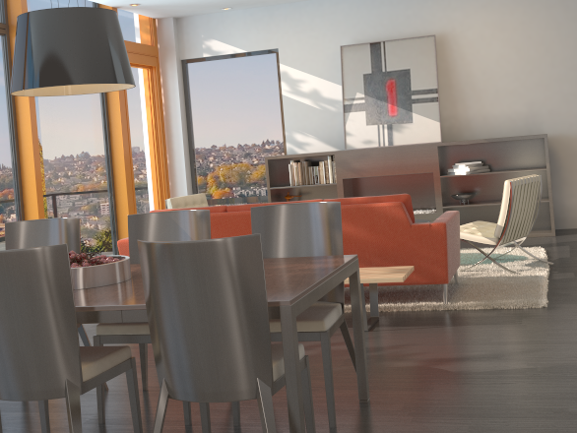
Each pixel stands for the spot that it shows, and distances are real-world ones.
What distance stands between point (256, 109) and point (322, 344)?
26.2 ft

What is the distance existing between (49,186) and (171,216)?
16.4ft

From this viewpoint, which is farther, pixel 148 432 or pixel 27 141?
pixel 27 141

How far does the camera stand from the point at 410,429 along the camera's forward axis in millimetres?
3857

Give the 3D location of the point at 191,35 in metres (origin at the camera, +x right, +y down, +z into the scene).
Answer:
(-1.32, -2.46, 11.73)

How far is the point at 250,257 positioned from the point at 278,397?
1658mm

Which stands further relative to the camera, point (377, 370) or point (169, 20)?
point (169, 20)

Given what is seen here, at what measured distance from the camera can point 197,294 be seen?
9.94ft

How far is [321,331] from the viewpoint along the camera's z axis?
395 cm

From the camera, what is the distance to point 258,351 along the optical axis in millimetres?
3104

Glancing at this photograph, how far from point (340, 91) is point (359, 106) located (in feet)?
1.54

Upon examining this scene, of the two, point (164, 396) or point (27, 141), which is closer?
point (164, 396)

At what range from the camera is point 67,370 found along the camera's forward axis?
10.9ft

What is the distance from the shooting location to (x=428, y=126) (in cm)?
1062

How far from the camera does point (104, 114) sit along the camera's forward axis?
10.6 metres

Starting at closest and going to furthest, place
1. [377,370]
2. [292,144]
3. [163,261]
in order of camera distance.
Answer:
[163,261], [377,370], [292,144]

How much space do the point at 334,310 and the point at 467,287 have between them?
308 cm

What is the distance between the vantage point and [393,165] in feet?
34.3

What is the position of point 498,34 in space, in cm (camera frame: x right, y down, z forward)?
(258, -222, 1060)

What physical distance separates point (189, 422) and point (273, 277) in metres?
0.91

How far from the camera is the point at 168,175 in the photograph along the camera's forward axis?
11.9 m

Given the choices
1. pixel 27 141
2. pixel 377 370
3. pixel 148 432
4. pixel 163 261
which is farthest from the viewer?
pixel 27 141

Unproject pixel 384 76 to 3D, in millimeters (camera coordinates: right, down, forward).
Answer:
(1200, -1753, 10833)
